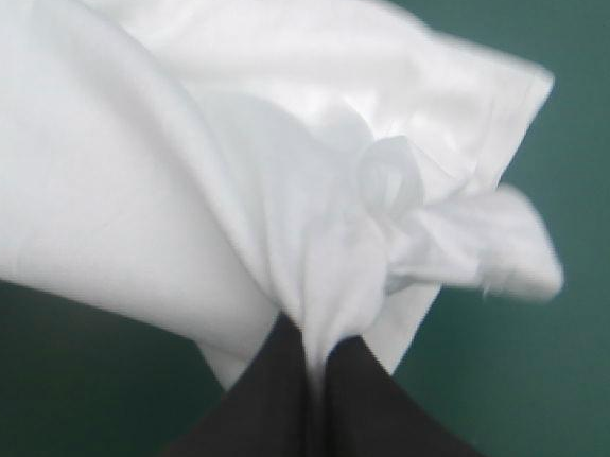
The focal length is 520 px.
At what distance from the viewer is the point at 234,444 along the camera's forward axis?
6.9 centimetres

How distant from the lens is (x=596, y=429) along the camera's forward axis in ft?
0.81

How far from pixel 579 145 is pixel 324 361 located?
0.699 ft

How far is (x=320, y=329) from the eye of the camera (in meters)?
0.10

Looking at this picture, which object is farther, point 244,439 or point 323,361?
point 323,361

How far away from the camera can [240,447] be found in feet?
0.22

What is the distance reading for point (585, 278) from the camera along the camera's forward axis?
0.819 feet

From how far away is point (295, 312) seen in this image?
114 millimetres

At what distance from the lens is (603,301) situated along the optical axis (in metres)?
0.25

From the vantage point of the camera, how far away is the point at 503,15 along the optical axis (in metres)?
0.26

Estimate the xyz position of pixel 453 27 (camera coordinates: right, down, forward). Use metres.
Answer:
(0.076, -0.104, 0.266)

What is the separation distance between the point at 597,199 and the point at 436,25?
11.7cm

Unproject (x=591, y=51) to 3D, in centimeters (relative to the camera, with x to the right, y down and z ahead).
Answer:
(13.9, -8.6, 25.4)

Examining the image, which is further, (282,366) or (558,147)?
(558,147)

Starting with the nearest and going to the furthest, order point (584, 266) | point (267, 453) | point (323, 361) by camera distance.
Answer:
point (267, 453) < point (323, 361) < point (584, 266)

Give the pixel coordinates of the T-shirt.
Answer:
[178, 167]

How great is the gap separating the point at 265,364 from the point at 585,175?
221mm

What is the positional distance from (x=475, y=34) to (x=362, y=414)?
239 mm
